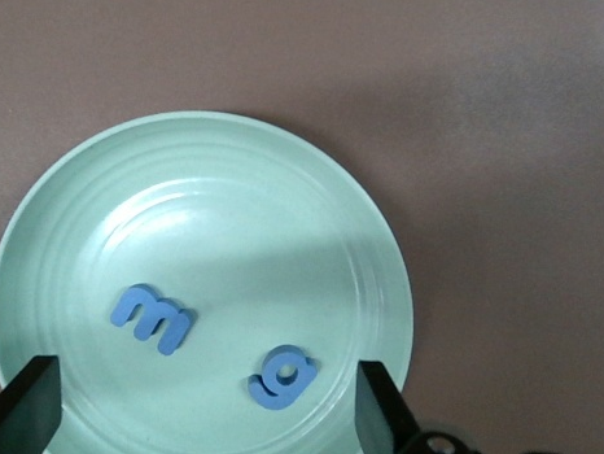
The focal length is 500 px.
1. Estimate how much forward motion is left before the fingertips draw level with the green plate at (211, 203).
Approx. 9.2 cm
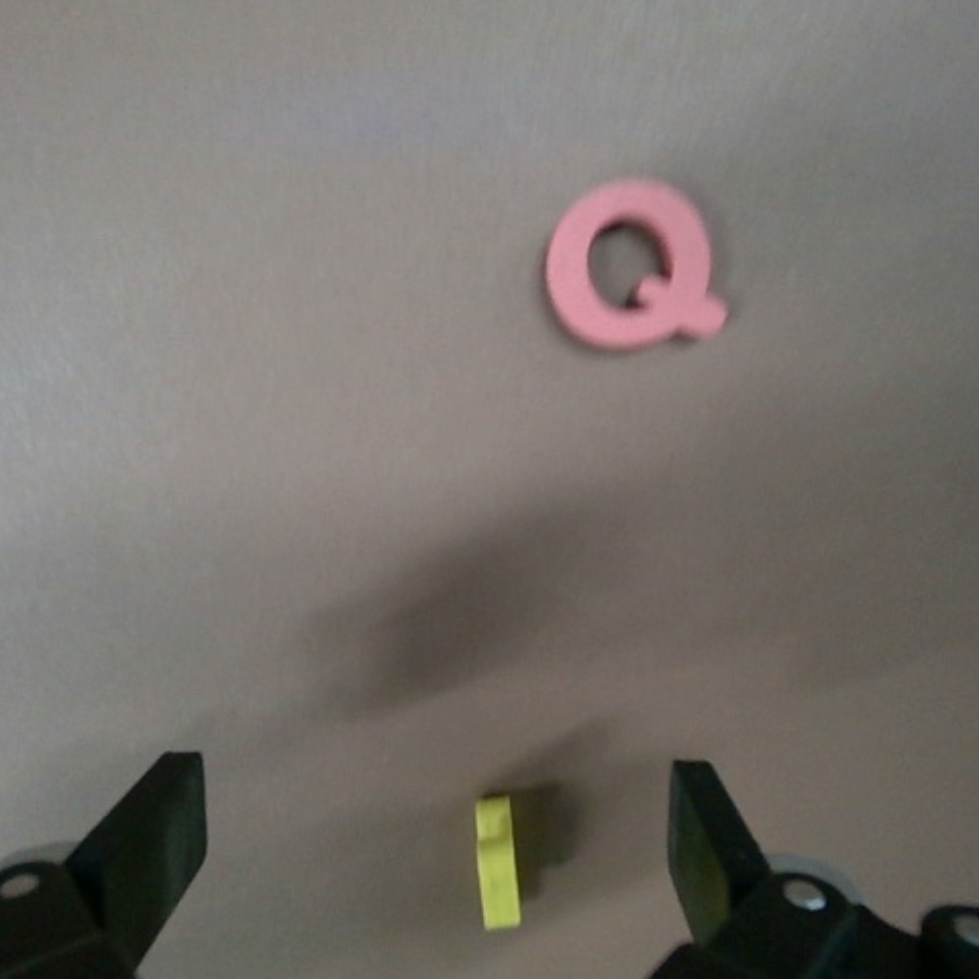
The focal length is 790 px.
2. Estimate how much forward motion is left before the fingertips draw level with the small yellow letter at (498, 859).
Approx. 1.2 cm
